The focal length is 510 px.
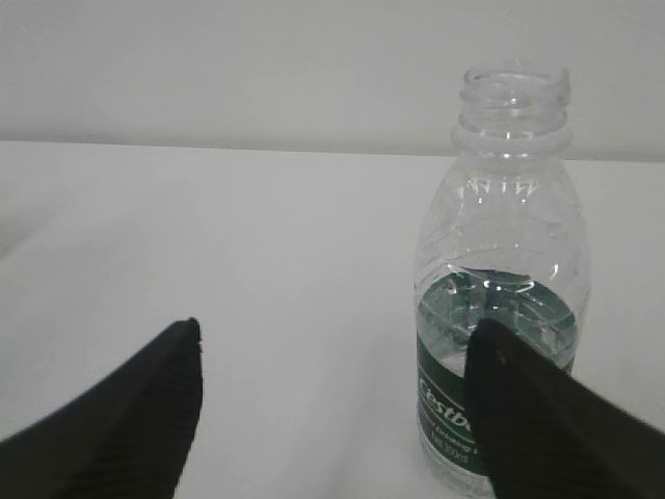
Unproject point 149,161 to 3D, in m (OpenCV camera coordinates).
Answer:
(-0.192, -0.071, 0.528)

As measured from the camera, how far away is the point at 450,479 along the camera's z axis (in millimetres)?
211

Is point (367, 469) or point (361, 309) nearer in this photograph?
point (367, 469)

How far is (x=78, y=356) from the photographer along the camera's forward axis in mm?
307

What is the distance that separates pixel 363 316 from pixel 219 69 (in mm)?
297

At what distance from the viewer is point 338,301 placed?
32.5 centimetres

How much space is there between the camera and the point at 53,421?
0.253 feet

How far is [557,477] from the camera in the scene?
0.249ft

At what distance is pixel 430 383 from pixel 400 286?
5.61 inches

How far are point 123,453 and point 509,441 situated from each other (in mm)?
67

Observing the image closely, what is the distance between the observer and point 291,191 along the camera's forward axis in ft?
1.47

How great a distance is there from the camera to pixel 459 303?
6.61 inches

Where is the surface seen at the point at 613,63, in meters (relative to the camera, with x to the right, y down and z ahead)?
(0.215, -0.128, 0.396)

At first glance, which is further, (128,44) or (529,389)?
(128,44)

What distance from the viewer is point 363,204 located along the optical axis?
42.0cm

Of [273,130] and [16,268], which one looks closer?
[16,268]

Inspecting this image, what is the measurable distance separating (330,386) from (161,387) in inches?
7.36

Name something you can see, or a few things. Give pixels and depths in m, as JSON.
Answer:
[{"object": "bottle", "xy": [515, 240], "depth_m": 0.357}]
